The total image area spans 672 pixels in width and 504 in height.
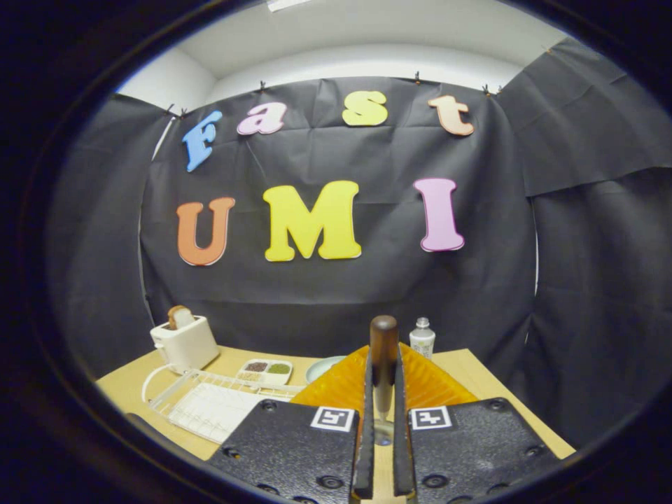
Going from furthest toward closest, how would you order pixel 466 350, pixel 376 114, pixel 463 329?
pixel 376 114
pixel 463 329
pixel 466 350

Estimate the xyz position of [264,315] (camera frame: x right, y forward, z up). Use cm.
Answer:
(-27.6, 77.7, -26.0)

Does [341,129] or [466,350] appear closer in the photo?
[466,350]

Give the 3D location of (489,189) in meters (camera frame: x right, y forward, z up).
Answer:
(0.577, 0.692, 0.291)

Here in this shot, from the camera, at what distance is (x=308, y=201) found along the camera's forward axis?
2.546ft

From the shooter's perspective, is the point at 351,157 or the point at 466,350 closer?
the point at 466,350

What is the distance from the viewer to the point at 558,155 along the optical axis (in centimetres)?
41.2

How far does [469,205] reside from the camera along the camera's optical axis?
695mm

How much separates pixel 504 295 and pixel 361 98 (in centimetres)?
112.5

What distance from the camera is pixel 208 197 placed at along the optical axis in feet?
2.67

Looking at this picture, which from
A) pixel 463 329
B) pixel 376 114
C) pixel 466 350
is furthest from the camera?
pixel 376 114

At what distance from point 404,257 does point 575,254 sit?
2.047ft

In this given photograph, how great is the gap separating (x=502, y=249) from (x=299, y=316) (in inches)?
31.57

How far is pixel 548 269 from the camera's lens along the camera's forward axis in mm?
557

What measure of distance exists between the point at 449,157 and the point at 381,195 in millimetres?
336

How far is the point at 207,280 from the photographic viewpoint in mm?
804

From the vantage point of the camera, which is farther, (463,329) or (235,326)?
(235,326)

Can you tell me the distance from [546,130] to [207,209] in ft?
4.59

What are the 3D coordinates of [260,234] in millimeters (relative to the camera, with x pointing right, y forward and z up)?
(-280, 789, 71)

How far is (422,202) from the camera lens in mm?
725

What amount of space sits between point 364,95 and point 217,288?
43.66 inches

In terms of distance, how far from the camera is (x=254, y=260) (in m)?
0.79

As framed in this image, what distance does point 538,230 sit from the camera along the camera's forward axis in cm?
61.7
